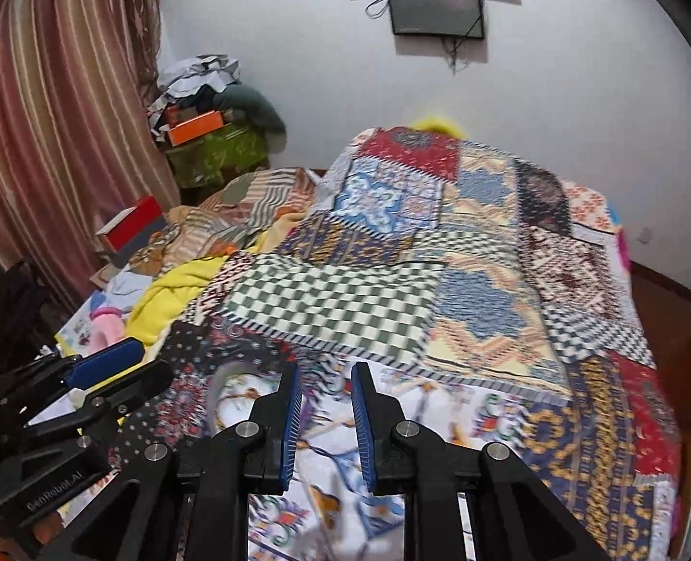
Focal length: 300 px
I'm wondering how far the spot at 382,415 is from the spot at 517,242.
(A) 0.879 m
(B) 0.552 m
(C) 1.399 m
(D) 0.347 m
(B)
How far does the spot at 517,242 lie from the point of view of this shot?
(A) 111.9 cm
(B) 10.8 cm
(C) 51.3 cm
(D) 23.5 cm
(C)
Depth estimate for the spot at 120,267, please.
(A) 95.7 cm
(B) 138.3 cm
(A)
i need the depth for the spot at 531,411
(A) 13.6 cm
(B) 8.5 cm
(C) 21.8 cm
(C)
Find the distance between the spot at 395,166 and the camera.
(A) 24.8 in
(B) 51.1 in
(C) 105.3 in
(A)
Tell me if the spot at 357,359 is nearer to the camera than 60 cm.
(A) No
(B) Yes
(B)
